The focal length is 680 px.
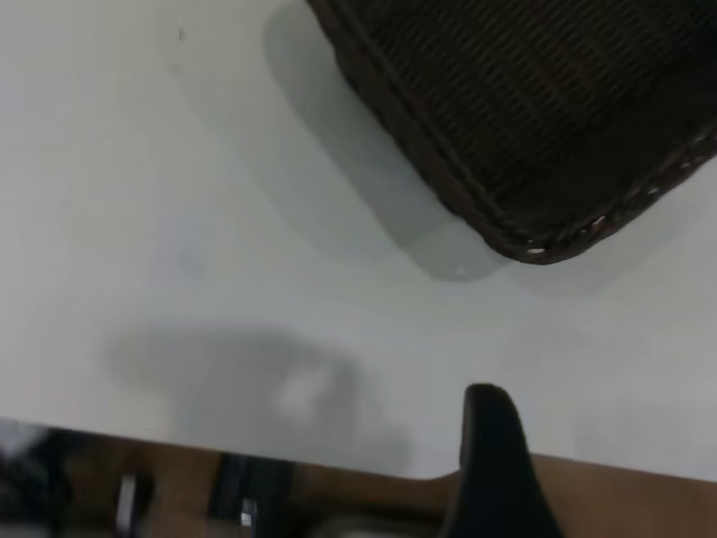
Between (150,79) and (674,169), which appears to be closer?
(674,169)

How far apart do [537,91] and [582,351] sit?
0.159 metres

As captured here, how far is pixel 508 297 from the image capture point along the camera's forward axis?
0.412 m

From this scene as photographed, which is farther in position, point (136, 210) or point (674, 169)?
point (136, 210)

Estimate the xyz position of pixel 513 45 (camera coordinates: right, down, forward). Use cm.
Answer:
(8.9, -14.1, 41.9)

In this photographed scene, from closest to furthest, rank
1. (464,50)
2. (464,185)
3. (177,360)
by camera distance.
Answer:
(464,185) → (177,360) → (464,50)

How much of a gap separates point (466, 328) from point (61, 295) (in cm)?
22.8

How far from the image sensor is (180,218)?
0.390 meters

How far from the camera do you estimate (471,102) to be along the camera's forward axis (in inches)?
16.15

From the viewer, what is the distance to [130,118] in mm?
394

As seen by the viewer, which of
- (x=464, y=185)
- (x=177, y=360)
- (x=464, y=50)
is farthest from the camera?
(x=464, y=50)

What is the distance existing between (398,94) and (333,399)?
0.568 feet

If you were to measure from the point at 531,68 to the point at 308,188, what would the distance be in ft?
0.505

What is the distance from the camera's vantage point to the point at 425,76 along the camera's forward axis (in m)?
0.409

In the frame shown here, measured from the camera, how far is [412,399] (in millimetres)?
395

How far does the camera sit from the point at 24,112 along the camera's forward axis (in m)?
0.386

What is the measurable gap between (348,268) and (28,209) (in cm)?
17.9

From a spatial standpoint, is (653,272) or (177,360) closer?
(177,360)

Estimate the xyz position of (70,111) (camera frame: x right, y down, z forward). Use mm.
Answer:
(-167, -94, 390)

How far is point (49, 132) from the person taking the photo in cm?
38.7

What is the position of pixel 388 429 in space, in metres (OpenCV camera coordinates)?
(0.012, 0.087, 0.390)

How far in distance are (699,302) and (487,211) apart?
7.84 inches

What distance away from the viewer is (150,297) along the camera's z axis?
1.253 ft
